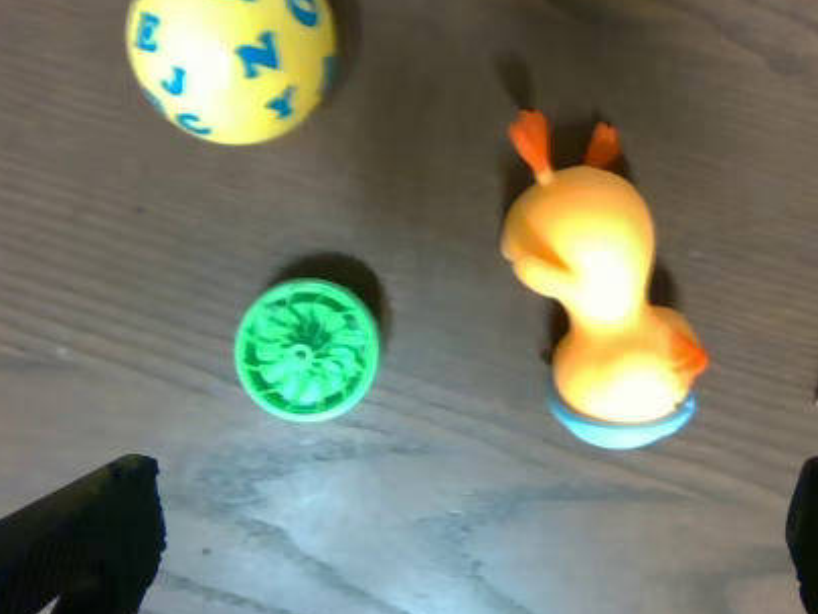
Is the green disc toy less wide than 100 mm? Reply YES or NO.
Answer:
YES
In the image, should the green disc toy move up or down to reach the yellow ball?
Answer:
up
Tell me: right or left, which way does the yellow ball have to move to be centred across the width of the photo?
Answer:
right
